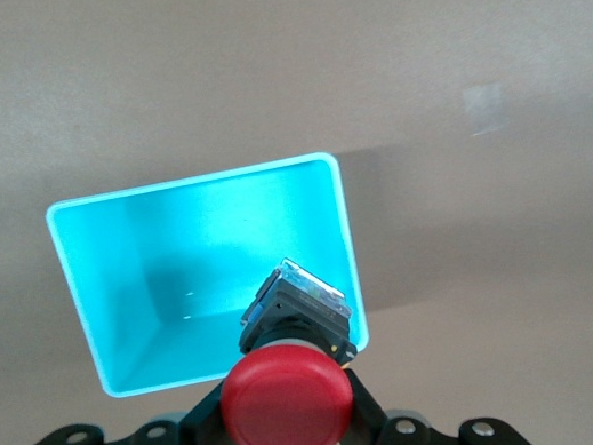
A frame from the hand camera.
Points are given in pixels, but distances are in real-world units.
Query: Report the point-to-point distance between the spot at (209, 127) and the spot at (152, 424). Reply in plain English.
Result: Roughly 19.1 cm in a straight line.
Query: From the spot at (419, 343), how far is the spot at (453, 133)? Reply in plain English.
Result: Close to 14.6 cm.
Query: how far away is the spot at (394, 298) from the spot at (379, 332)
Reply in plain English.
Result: Approximately 2.7 cm.
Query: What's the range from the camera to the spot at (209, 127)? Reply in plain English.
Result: 27.5 cm, roughly.
